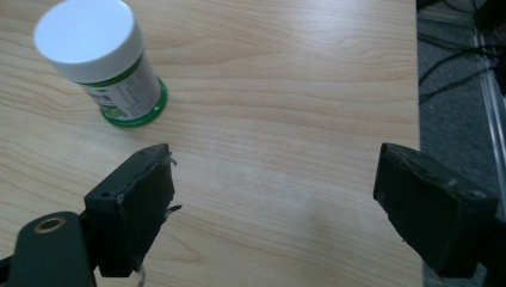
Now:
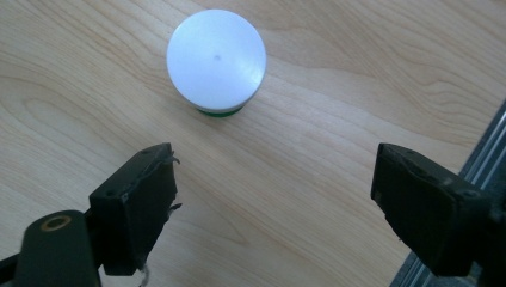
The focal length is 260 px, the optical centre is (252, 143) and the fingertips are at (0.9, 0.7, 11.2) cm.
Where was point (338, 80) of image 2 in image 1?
[250, 64]
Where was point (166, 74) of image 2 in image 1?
[82, 106]
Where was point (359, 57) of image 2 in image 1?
[263, 42]
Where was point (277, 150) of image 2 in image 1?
[214, 140]
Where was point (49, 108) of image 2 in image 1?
out of view
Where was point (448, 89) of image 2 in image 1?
[358, 41]
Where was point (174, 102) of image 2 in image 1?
[91, 126]
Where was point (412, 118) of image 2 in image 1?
[338, 72]
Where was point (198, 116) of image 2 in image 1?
[117, 132]
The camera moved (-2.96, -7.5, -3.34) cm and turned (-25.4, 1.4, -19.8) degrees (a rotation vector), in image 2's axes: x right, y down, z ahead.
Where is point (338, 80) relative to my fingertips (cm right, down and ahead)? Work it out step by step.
Match in image 1: (250, 64)
Lens distortion: small
Without the rotation = (250, 64) rotated by (25.4, -1.4, 19.8) degrees = (301, -86)
Parallax in y = -86 - 80 = -166 px
Pixels from centre = -86 - 143 = -229 px
Depth = (focal length * move down - pixels from centre * move ahead) / parallax = (260 * (-7.5) - (-229) * (-3.34)) / (-166) = (-1950 - 764.86) / (-166) = -2714.86 / (-166) = 16.4 cm
Right of the camera = (x - centre x) * depth / focal length = (338 - 252) * 16.4 / 260 = 5.4 cm
Down from the camera = (y - centre y) * depth / focal length = (80 - 143) * 16.4 / 260 = -4.0 cm
From the fingertips = (right, down, depth) - fingertips = (5.4, -4.0, 16.4) - (0.9, 0.7, 11.2) = (4.5, -4.7, 5.2) cm
If I closed now, would that point be between the fingertips? no
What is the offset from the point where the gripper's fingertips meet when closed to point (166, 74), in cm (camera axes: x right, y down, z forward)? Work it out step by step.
Match in image 1: (82, 106)
Lens distortion: small
Without the rotation = (82, 106) rotated by (25.4, -1.4, 19.8) degrees = (80, -109)
Parallax in y = -109 - 74 = -183 px
Pixels from centre = -109 - 143 = -252 px
Depth = (focal length * move down - pixels from centre * move ahead) / parallax = (260 * (-7.5) - (-252) * (-3.34)) / (-183) = (-1950 - 841.68) / (-183) = -2791.68 / (-183) = 15.3 cm
Right of the camera = (x - centre x) * depth / focal length = (166 - 252) * 15.3 / 260 = -5.1 cm
Down from the camera = (y - centre y) * depth / focal length = (74 - 143) * 15.3 / 260 = -4.1 cm
From the fingertips = (right, down, depth) - fingertips = (-5.1, -4.1, 15.3) - (0.9, 0.7, 11.2) = (-6.0, -4.8, 4.1) cm
If I closed now, would that point be between the fingertips? no
